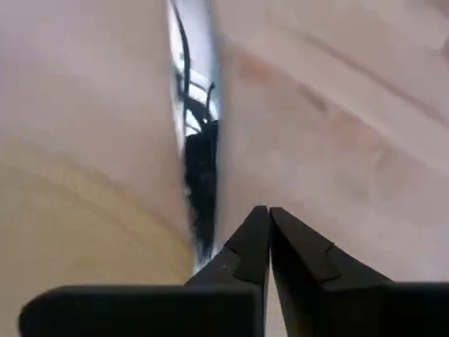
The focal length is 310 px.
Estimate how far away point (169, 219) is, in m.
0.136
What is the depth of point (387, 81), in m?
0.135
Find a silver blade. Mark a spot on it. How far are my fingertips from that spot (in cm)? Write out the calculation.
Where the fingertips would meet: at (272, 222), depth ≈ 10.9 cm
Silver blade: at (195, 88), depth ≈ 13.4 cm
Forward = object depth - fingertip depth = 13.4 - 10.9 = 2.5 cm
Right of the fingertips ≈ -3.1 cm
Down from the fingertips ≈ -5.4 cm
Straight-line distance = √(forward² + right² + down²) = √(2.5² + (-3.1)² + (-5.4)²) = 6.7 cm
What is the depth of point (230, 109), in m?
0.134
